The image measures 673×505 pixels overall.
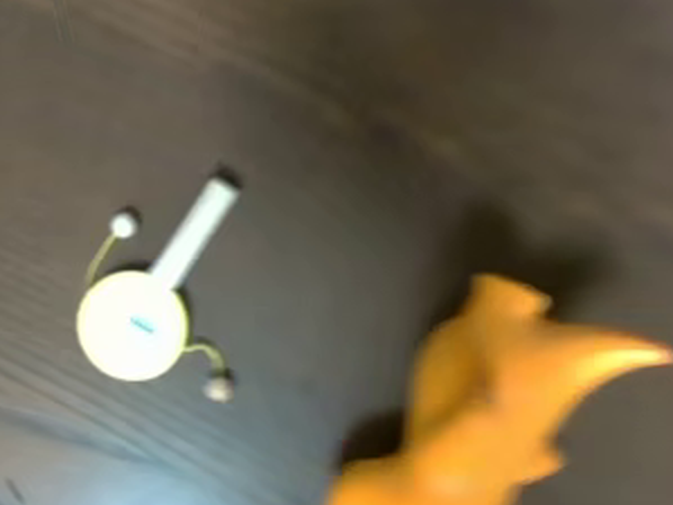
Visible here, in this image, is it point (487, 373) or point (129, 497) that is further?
point (129, 497)

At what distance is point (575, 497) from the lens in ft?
1.15

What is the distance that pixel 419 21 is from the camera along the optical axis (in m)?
0.36

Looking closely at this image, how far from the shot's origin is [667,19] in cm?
37.1

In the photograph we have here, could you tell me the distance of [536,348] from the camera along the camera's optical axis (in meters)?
0.29

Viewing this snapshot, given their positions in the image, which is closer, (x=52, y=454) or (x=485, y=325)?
(x=485, y=325)

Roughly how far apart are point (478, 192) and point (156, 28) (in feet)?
0.56

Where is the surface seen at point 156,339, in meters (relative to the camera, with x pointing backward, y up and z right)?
(-0.327, -0.040, -0.083)

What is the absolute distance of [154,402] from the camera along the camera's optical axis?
1.092 ft

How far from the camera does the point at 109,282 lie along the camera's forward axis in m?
0.33

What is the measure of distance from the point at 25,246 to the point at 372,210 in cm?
16.5

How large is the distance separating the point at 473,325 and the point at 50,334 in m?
0.19

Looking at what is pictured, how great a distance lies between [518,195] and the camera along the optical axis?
35.8 centimetres

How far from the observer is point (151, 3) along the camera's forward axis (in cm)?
34.8

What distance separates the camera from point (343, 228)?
1.144 feet

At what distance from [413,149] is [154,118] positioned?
0.401 ft

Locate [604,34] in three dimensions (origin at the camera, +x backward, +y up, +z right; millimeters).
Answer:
(-368, 98, 119)

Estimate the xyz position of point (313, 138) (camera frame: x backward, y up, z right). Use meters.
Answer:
(-0.350, 0.053, -0.012)

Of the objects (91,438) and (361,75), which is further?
(361,75)

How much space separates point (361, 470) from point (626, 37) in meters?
0.23

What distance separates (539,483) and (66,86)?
289mm
